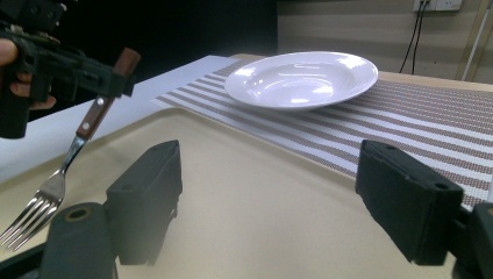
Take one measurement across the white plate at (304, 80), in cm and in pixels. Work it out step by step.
Real span ≈ 20.1 cm
Edges: (226, 81), (374, 81)
Span in pixels = 374 - 226 = 148 px
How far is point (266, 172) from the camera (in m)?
0.242
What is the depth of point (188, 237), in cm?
19.3
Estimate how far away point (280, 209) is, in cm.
20.3
